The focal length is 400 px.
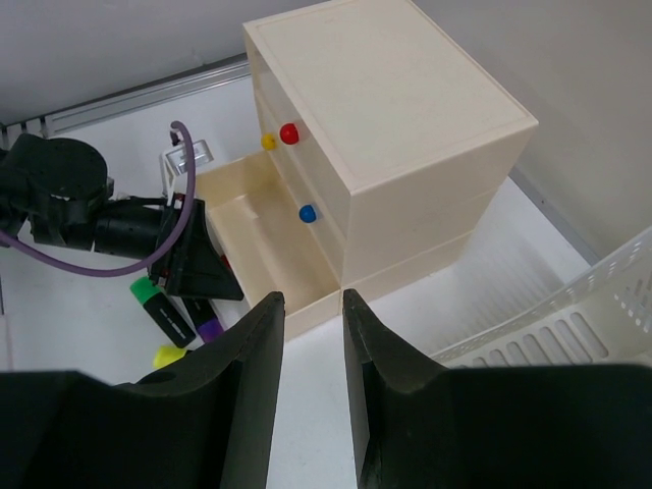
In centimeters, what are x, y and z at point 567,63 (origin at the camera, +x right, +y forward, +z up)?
(28.9, 48.0, 22.1)

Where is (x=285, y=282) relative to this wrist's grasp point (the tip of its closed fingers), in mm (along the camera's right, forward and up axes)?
(-48, 358, -25)

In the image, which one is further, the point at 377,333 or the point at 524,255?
the point at 524,255

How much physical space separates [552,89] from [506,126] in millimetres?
270

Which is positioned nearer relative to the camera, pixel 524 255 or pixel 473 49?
pixel 524 255

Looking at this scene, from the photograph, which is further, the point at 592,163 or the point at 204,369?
the point at 592,163

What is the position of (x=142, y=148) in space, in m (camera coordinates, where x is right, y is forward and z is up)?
(-0.288, 0.619, 0.153)

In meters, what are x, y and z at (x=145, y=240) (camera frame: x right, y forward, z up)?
(-0.170, 0.372, 0.006)

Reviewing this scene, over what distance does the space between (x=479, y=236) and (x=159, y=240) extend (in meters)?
0.401

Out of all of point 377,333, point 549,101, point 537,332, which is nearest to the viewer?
point 377,333

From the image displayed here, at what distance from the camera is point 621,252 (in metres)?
0.312

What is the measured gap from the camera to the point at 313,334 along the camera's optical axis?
475 millimetres

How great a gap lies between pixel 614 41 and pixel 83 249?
580 millimetres

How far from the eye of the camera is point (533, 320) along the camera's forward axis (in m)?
0.459

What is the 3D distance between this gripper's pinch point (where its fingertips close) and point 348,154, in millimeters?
175

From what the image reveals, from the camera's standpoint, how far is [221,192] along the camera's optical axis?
1.789 ft

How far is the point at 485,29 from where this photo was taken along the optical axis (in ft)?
1.889

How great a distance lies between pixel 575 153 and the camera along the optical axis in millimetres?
518

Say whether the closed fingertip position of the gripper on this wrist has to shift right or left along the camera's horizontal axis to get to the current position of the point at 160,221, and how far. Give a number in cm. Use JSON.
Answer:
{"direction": "left", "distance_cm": 15.3}

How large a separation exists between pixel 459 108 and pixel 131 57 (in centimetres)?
64.9

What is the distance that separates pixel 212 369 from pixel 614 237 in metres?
0.582

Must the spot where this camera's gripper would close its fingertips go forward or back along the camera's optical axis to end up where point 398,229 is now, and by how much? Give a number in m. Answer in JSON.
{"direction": "forward", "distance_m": 0.210}

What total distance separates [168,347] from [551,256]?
1.624ft

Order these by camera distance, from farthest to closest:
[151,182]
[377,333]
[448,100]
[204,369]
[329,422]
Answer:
[151,182] > [329,422] > [448,100] > [377,333] > [204,369]

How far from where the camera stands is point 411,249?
1.342ft

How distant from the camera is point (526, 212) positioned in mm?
566

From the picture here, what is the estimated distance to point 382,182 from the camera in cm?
28.6
